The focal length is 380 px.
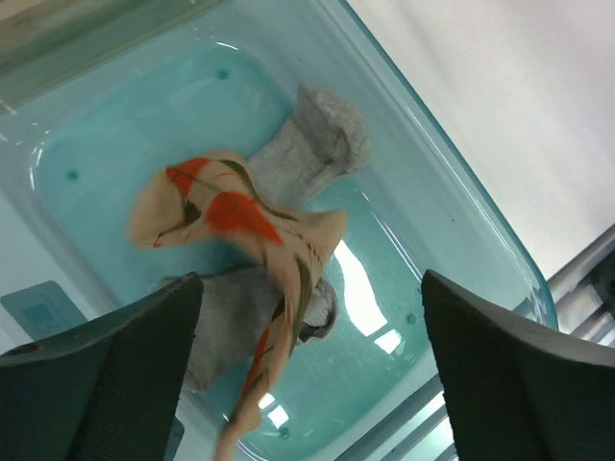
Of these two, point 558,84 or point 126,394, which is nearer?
point 126,394

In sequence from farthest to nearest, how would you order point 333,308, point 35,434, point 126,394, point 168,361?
point 333,308, point 168,361, point 126,394, point 35,434

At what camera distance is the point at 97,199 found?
0.847ft

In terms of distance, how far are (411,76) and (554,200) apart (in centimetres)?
16.7

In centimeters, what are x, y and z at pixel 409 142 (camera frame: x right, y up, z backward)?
(7.9, 7.3, -30.6)

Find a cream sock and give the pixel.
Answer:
(241, 217)

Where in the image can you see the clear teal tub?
[461, 221]

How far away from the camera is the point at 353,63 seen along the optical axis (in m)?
0.30

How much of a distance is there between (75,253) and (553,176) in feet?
1.27

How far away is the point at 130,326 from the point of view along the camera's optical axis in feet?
0.30

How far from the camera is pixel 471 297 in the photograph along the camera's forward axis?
0.12m

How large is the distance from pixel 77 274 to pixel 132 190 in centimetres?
6.7

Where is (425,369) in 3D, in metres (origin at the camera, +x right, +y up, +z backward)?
(0.089, -0.109, -0.297)

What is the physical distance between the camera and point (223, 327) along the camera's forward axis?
0.25 m

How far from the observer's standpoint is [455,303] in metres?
0.12

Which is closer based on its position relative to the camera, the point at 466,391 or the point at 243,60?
the point at 466,391

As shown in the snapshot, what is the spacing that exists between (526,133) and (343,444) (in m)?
0.30

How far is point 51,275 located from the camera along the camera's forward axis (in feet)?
0.82

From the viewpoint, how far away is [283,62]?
0.949 ft
